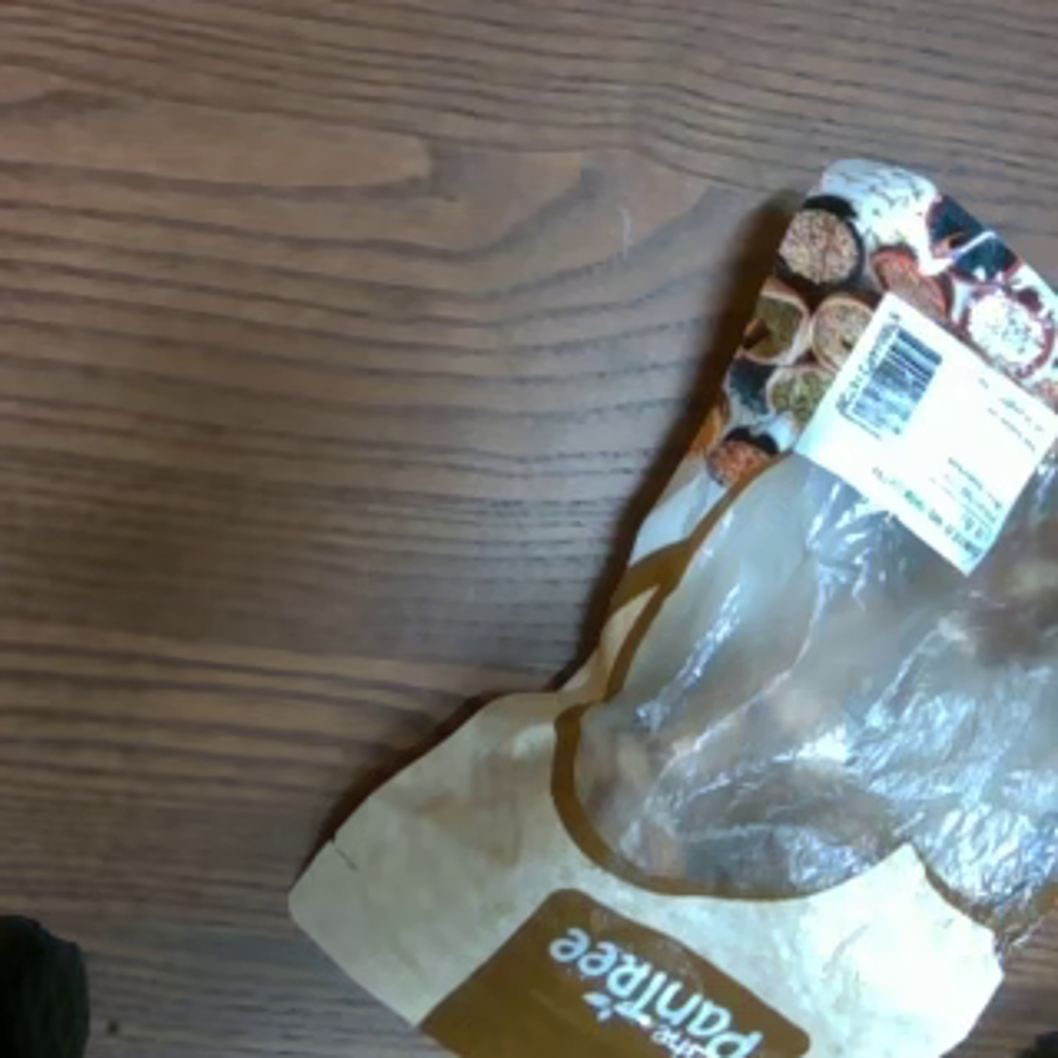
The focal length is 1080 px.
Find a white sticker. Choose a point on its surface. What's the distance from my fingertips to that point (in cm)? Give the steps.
Where the fingertips would meet: at (575, 982), depth: about 9.5 cm
White sticker: at (930, 432), depth: about 21.6 cm
Forward = object depth - fingertip depth = 21.6 - 9.5 = 12.1 cm
Right of the fingertips: about 7.0 cm
Down from the fingertips: about -6.7 cm
Total distance = sqrt(forward^2 + right^2 + down^2) = sqrt(12.1^2 + 7.0^2 + (-6.7)^2) = 15.5 cm
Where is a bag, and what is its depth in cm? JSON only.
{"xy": [688, 890], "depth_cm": 22.1}
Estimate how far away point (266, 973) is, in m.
0.264
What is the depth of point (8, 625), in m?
0.251
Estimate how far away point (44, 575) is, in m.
0.251
